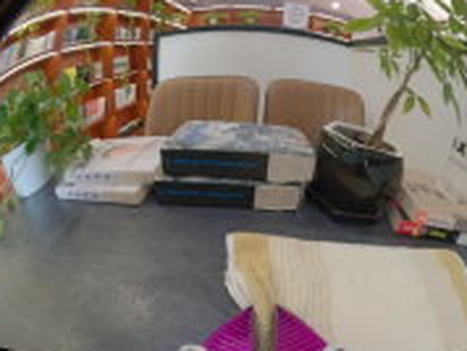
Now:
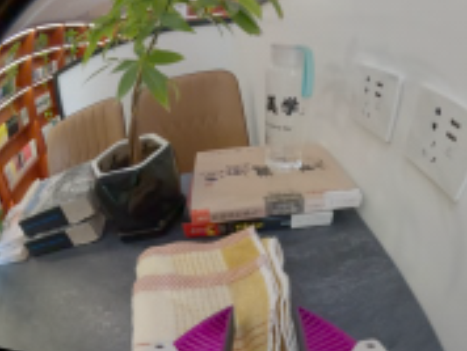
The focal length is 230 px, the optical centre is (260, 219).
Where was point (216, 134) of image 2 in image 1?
hidden
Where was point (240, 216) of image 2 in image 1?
[440, 224]
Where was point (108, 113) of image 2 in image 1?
[240, 92]
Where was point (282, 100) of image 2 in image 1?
out of view
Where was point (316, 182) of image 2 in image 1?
out of view
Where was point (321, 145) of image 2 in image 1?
[457, 186]
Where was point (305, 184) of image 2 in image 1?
[466, 213]
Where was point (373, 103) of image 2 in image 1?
out of view
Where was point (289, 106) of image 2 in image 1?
out of view
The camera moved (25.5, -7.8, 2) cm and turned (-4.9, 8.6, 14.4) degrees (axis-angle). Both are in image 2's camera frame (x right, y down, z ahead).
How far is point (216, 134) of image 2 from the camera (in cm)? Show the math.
Same point in image 1: hidden, so can't triangulate
Estimated depth ≈ 82.0 cm
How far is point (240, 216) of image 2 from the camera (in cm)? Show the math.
Same point in image 1: (440, 224)
Lens distortion: too large to triangulate
Estimated depth ≈ 29.0 cm
